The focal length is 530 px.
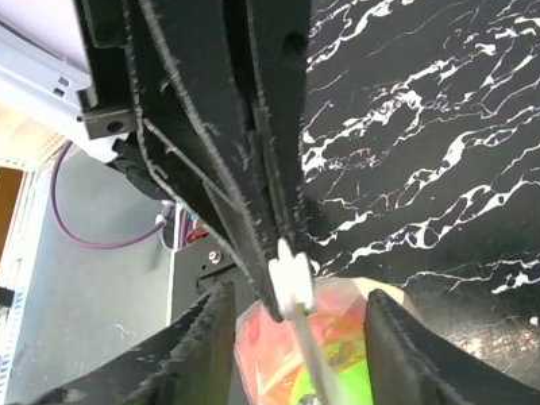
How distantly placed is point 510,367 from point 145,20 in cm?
31.5

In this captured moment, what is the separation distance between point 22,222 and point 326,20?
65.2 cm

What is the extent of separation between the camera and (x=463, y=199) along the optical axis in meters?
0.415

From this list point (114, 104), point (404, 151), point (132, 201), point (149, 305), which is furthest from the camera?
point (132, 201)

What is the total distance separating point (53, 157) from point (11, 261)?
0.659ft

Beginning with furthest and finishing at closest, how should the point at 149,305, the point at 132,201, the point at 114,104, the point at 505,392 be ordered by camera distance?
the point at 132,201, the point at 149,305, the point at 114,104, the point at 505,392

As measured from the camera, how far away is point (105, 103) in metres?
0.190

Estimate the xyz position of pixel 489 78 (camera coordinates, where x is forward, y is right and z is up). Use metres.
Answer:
(0.449, 0.189, 0.107)

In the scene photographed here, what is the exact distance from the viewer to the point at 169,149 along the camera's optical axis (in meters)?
0.191

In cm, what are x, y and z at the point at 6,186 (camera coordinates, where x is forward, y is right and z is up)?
(141.2, -68.5, 3.9)

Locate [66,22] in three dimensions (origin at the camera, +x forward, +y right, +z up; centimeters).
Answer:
(78.7, -29.2, 25.9)

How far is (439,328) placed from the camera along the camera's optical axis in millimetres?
383

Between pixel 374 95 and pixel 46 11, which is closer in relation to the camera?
pixel 374 95

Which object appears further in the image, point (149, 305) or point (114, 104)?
point (149, 305)

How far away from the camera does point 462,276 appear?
388 millimetres

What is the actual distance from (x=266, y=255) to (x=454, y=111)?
0.355 meters

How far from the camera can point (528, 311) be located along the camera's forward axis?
1.137 feet

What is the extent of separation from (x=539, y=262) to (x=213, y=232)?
26.9 cm

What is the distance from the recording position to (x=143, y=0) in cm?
13.2

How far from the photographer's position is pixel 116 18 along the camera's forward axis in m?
0.154

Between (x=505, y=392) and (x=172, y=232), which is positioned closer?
(x=505, y=392)

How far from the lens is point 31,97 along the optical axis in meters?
0.456

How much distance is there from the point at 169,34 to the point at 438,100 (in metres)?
0.386
